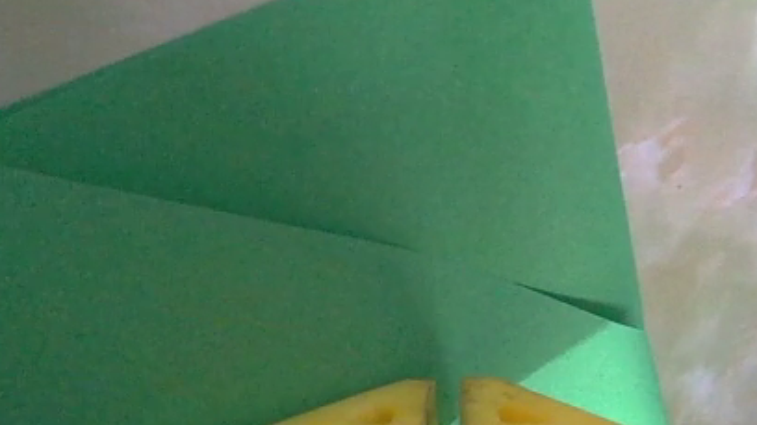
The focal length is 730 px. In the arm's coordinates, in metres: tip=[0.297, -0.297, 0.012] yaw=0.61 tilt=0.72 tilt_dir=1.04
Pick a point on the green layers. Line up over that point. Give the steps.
Green layers: pixel (399, 123)
Where the gripper would land: (444, 366)
Gap right in the picture ≈ -0.008 m
Gap up in the picture ≈ 0.034 m
Picture right, in the arm's axes = (cos(yaw), sin(yaw)) = (cos(0.61), sin(0.61)) = (0.820, 0.573)
Picture up, in the arm's axes = (-sin(yaw), cos(yaw)) = (-0.573, 0.820)
Move = gap right · picture right + gap up · picture up = -0.008 · (0.820, 0.573) + 0.034 · (-0.573, 0.820) = (-0.026, 0.023) m
Goal = tip + move = (0.297, -0.297) + (-0.026, 0.023) = (0.271, -0.274) m
Length of the move = √((-0.026)² + 0.023²) = 0.035 m
Lined up already (within 0.02 m)? 0.035 ≥ 0.02, so no
